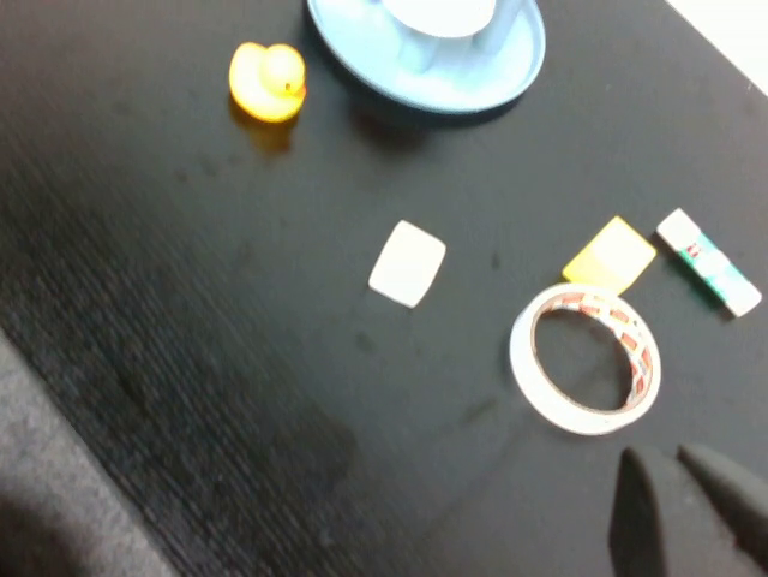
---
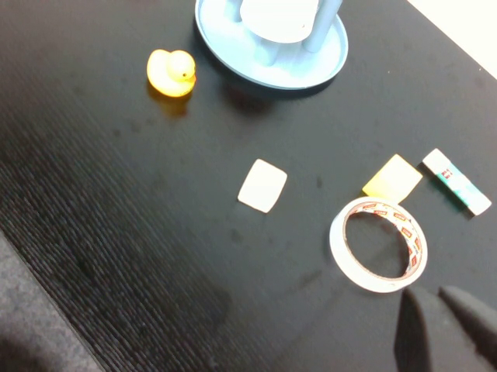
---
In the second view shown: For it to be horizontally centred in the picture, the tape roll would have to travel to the left.
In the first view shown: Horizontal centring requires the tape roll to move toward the left.
